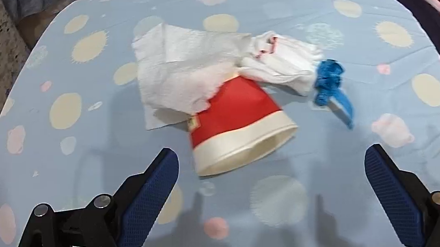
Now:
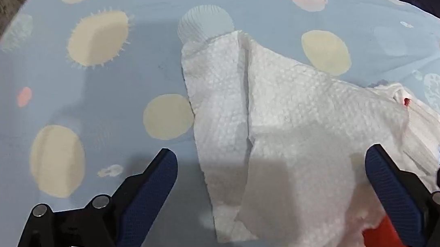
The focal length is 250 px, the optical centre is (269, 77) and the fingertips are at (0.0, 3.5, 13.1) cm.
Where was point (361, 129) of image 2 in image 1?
[219, 50]
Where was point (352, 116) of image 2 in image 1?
[216, 46]
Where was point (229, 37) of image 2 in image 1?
[157, 27]
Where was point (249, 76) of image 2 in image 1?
[164, 41]
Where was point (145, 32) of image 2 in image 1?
[115, 38]
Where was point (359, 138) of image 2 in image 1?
[216, 54]
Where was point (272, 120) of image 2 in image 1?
[175, 59]
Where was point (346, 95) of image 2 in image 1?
[214, 37]
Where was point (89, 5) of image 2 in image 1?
[82, 32]
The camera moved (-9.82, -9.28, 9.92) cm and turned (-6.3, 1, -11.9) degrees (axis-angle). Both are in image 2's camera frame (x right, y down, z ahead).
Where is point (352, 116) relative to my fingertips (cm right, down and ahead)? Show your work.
Match in image 1: (216, 46)
Lens distortion: small
Corrected for the turn = (216, 46) rotated by (6.3, -1, 11.9) degrees = (221, 7)
Shift in x = 221 - 352 = -131 px
Pixels from centre = 221 - 269 = -48 px
Depth = (focal length × move right - pixels from centre × move ahead) / shift = (250 × (-9.82) - (-48) × 9.92) / (-131) = (-2455 - (-476.16)) / (-131) = -1978.84 / (-131) = 15.1 cm
Right of the camera ≈ 5.2 cm
Down from the camera ≈ 2.5 cm
Offset = (right, down, depth) - fingertips = (5.2, 2.5, 15.1) - (0.0, 3.5, 13.1) = (5.2, -1.0, 2.0) cm
Between the fingers? no
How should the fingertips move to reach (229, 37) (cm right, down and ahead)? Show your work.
Match in image 1: (157, 27)
Lens distortion: too large to triangulate
Depth ≈ 17.1 cm
Right of the camera = (x - centre x) × depth / focal length = (229 - 269) × 17.1 / 250 = -2.7 cm
Down from the camera = (y - centre y) × depth / focal length = (37 - 77) × 17.1 / 250 = -2.7 cm
Offset = (right, down, depth) - fingertips = (-2.7, -2.7, 17.1) - (0.0, 3.5, 13.1) = (-2.7, -6.2, 4.0) cm
Between the fingers? no
